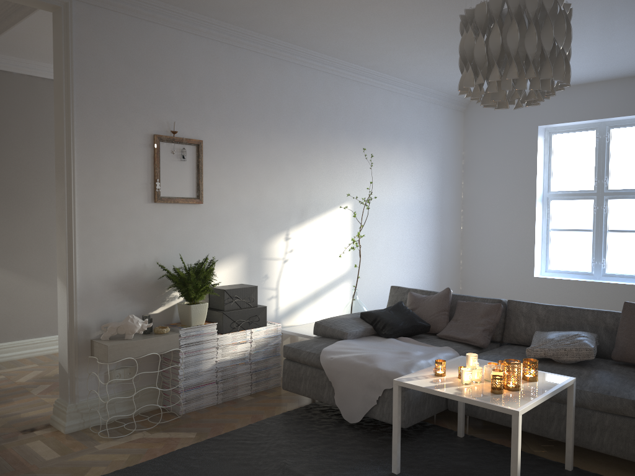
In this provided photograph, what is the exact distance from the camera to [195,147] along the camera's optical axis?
4.04m

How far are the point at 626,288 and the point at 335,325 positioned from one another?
133 inches

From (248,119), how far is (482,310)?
2348 mm

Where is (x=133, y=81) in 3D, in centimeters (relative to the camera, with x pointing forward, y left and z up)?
(367, 123, 110)

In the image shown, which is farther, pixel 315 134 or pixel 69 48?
pixel 315 134

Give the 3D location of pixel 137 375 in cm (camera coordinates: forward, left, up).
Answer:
(378, 123, -88)

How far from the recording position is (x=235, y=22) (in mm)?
4067

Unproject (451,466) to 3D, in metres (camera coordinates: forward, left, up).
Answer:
(2.98, -0.72, -1.19)

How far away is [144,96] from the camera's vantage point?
373 cm

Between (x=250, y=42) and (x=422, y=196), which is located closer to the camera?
(x=250, y=42)

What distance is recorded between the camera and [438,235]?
21.4ft

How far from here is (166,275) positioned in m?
3.81

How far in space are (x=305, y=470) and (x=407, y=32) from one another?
3.24m

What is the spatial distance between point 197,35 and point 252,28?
0.44 m

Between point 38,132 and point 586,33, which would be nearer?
point 586,33

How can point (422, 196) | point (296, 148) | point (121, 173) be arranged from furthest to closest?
1. point (422, 196)
2. point (296, 148)
3. point (121, 173)

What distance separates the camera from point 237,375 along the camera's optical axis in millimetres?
4082

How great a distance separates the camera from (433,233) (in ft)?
21.1

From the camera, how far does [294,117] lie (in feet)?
15.6

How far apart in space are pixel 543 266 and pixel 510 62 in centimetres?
516

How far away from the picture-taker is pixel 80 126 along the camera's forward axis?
11.2 ft

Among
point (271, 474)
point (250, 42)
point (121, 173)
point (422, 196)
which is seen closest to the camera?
point (271, 474)

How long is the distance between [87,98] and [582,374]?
3.43 m
